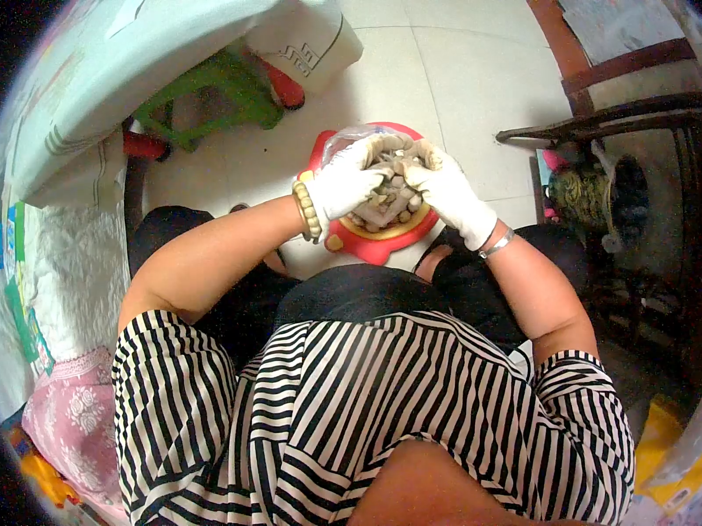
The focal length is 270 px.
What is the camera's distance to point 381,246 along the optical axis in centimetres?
65.3

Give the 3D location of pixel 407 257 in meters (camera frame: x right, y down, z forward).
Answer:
(0.145, -0.014, 0.686)

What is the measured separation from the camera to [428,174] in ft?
1.010

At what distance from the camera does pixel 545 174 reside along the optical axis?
627 mm

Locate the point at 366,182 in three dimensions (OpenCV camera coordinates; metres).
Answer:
(0.016, -0.092, 0.297)

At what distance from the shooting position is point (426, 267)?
650 mm

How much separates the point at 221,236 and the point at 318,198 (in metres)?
0.109

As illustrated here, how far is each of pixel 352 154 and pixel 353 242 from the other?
14.62 inches

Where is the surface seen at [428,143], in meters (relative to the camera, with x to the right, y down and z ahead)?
(0.097, -0.156, 0.313)

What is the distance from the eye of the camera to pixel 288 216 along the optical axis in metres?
0.279

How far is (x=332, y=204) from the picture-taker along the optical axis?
29.0cm

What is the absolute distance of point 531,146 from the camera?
644mm

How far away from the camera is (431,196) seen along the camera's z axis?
0.309m

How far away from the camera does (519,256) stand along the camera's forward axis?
0.283 metres

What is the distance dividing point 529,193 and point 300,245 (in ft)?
2.366

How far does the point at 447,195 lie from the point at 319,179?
0.153 m
